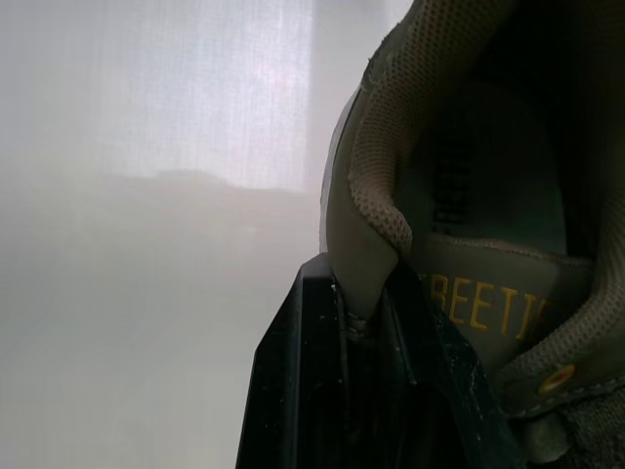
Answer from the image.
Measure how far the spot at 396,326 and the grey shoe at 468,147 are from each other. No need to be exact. Around 6 cm.
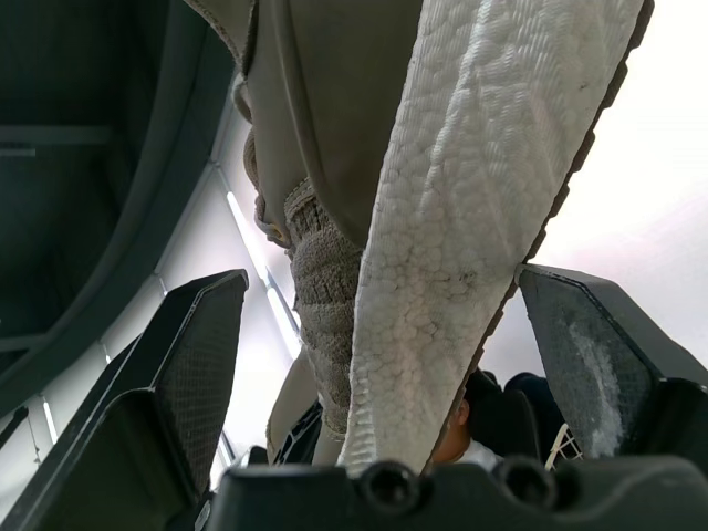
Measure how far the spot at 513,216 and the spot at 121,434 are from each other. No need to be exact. Around 8 cm.
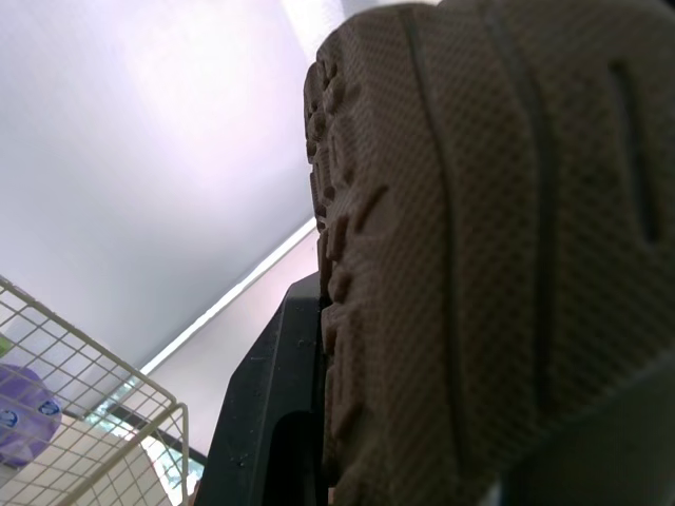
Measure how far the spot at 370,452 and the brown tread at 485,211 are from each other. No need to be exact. Around 4 cm.
